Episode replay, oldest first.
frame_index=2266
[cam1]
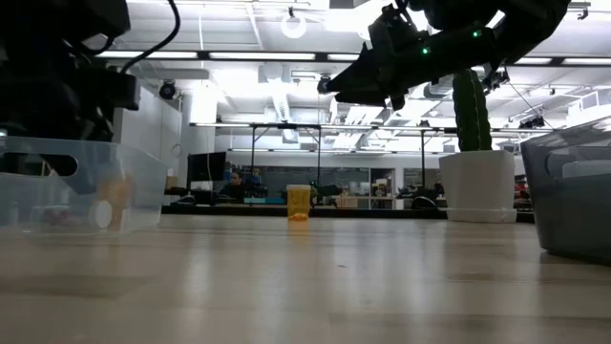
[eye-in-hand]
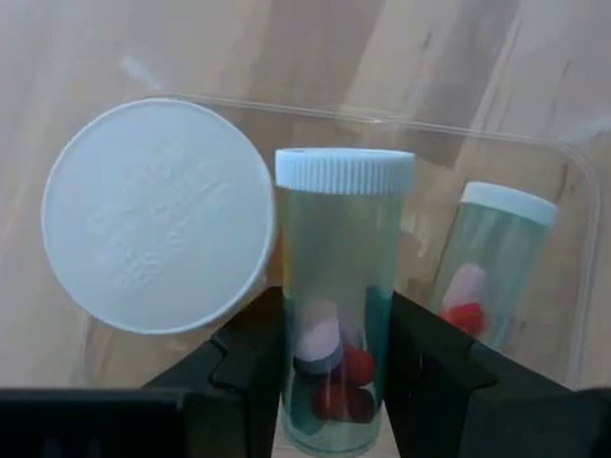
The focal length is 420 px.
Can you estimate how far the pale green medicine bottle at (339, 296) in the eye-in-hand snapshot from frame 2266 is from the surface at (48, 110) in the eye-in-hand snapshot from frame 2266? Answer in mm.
135
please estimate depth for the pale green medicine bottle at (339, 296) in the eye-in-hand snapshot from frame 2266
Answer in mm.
79
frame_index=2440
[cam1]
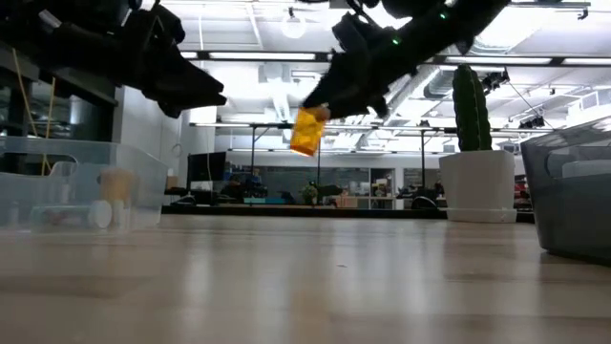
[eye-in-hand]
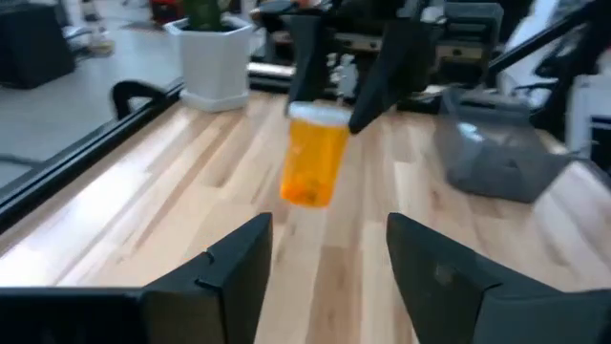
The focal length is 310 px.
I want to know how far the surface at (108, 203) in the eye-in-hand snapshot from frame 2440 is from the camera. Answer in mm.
362
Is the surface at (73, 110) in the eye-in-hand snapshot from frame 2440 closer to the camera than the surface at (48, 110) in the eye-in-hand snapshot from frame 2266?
no
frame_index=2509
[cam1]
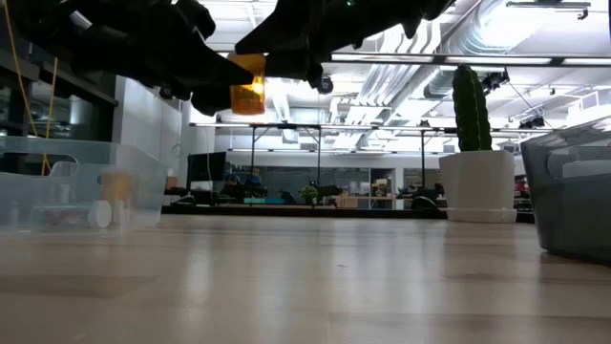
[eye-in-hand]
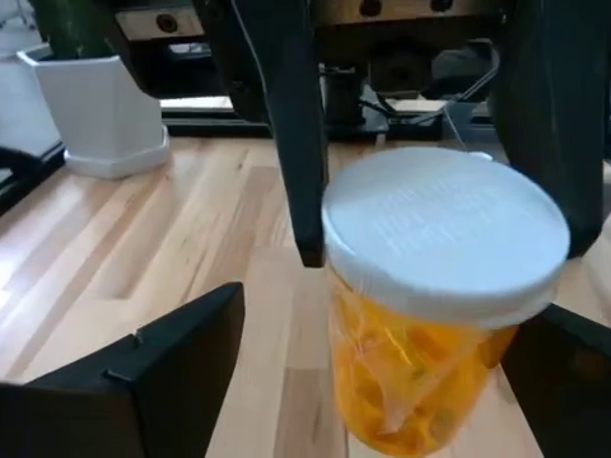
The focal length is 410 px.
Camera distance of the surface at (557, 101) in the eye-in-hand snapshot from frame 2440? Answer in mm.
585
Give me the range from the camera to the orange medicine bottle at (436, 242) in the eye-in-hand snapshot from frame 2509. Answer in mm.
64
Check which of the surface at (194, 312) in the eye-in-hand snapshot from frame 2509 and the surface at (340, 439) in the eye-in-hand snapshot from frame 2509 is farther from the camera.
surface at (340, 439) in the eye-in-hand snapshot from frame 2509
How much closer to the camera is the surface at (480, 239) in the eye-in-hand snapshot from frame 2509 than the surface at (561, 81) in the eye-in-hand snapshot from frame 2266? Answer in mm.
85
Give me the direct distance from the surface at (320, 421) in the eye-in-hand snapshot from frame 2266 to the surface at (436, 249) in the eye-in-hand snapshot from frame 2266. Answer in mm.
86
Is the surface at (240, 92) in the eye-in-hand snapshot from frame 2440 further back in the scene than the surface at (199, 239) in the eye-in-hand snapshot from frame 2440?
yes
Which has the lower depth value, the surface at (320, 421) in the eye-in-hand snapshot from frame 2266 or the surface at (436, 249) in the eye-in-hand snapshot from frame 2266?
surface at (320, 421) in the eye-in-hand snapshot from frame 2266
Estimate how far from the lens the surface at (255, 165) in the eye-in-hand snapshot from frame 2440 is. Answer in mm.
447
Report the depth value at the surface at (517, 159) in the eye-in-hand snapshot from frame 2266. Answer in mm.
149
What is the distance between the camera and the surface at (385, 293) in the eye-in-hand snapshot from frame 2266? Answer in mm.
84
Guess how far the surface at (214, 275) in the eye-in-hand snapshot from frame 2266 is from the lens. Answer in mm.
81
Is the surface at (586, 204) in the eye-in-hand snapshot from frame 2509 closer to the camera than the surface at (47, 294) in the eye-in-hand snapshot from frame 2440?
no
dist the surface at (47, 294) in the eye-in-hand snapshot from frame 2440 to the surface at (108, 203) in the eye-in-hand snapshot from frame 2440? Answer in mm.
387
